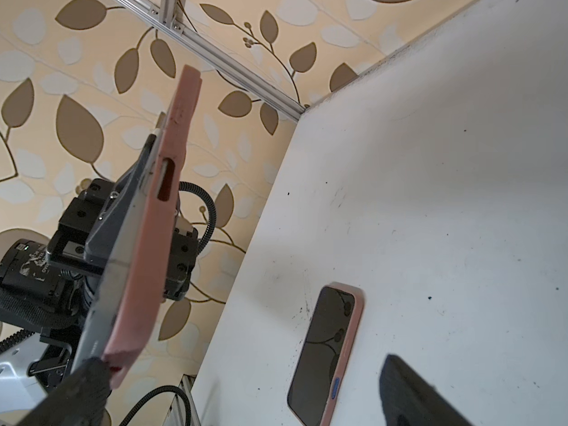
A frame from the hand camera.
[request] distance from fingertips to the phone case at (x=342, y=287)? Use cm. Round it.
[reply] 33
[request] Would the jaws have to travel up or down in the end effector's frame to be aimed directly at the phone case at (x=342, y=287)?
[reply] down
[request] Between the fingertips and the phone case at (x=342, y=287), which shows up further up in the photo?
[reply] the phone case at (x=342, y=287)
